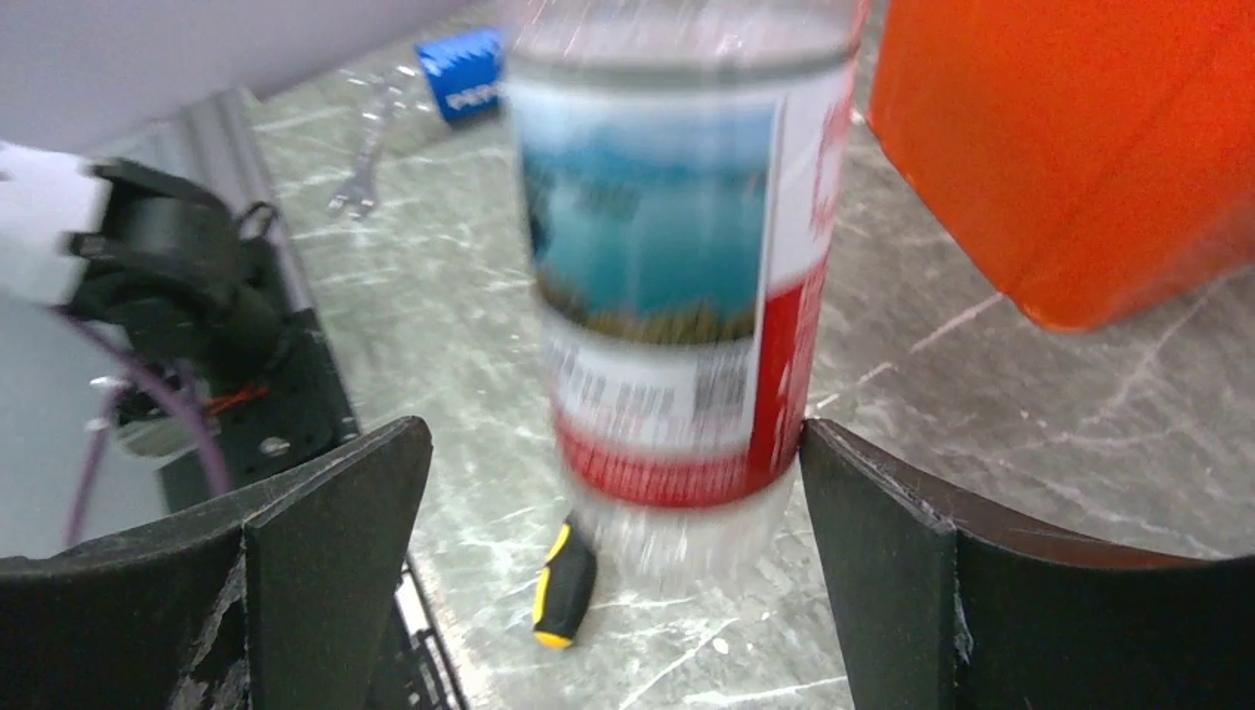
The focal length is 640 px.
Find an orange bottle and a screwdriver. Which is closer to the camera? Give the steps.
Orange bottle: at (1064, 107), depth ~ 30.9 cm
Screwdriver: at (569, 573), depth ~ 34.1 cm
Depths: 30.9 < 34.1
Closer: orange bottle
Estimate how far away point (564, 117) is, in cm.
9.2
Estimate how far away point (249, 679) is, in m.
0.08
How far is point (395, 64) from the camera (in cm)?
58.6
